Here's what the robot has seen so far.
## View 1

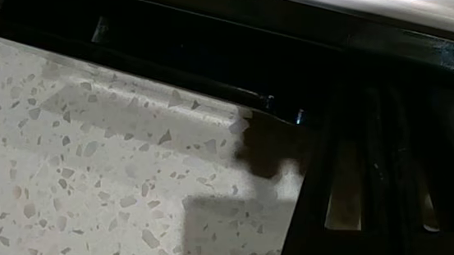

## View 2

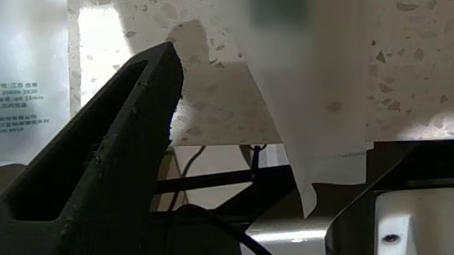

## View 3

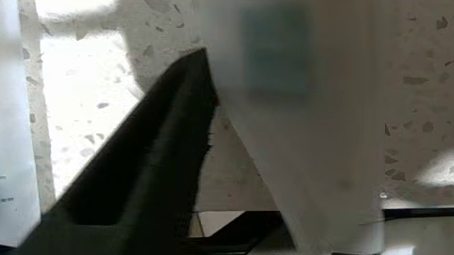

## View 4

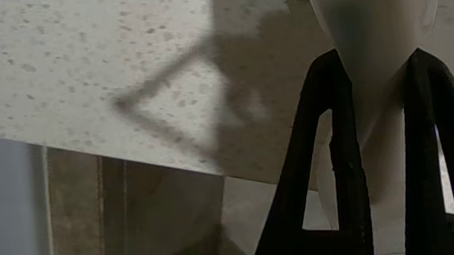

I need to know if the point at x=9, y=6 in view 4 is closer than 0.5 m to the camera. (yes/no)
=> Yes
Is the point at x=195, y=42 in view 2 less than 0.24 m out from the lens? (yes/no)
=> Yes
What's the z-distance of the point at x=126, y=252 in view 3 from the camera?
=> The depth of the point at x=126, y=252 in view 3 is 0.085 m.
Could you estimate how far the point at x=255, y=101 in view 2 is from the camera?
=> The depth of the point at x=255, y=101 in view 2 is 0.170 m.
